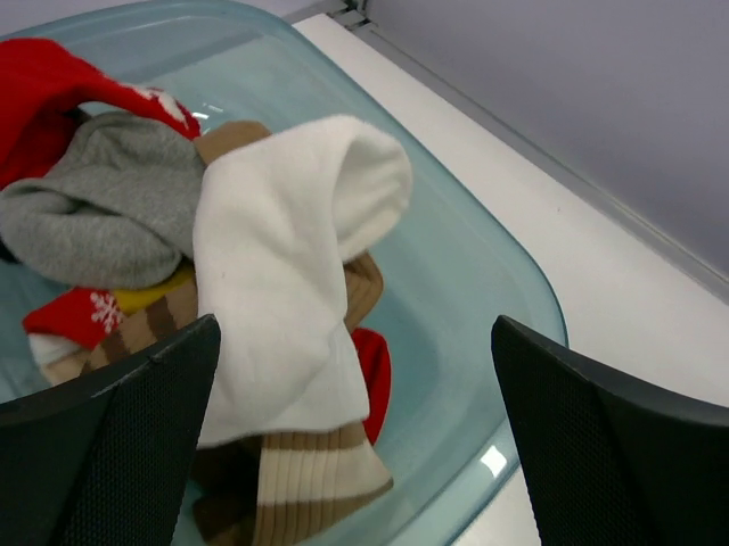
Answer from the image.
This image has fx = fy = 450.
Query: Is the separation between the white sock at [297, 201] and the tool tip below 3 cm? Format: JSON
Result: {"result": false}
